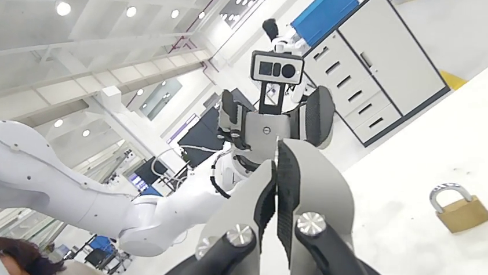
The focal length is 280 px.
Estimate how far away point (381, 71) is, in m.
1.626
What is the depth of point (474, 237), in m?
0.275
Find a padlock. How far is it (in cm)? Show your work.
Location: (459, 207)
Edge pixels: (437, 216), (476, 196)
Apparent size = √((476 − 437)² + (216 − 196)²) = 44 px
Real size ≈ 4.3 cm
Distance = focal length × real size / apparent size = 280 × 4.3 / 44 = 27.4 cm
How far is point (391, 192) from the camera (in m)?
0.440
